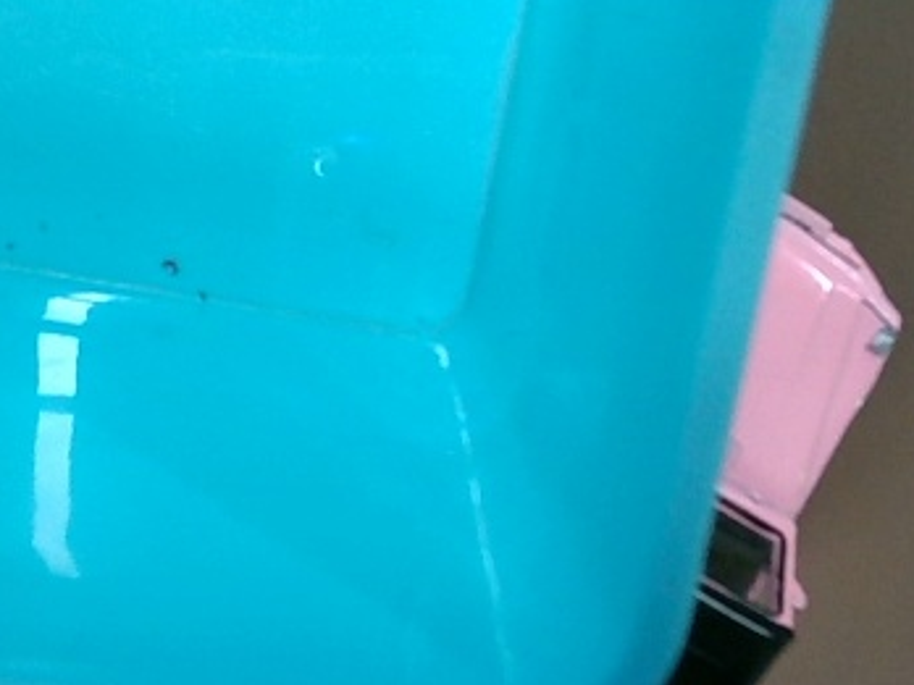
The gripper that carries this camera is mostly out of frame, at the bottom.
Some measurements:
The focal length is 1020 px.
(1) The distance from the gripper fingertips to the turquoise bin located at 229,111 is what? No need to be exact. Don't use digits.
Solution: four inches
